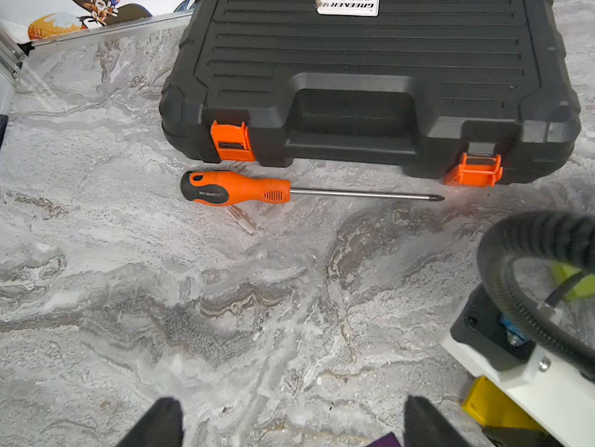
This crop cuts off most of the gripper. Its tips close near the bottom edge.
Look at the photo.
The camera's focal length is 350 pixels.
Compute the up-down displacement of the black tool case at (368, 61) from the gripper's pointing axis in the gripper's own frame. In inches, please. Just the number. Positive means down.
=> -2.6
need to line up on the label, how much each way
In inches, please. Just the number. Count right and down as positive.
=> (2.2, -4.5)
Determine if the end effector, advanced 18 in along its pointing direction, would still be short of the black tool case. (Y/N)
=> N.
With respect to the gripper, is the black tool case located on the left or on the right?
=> right
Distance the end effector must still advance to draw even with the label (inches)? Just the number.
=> 13.8
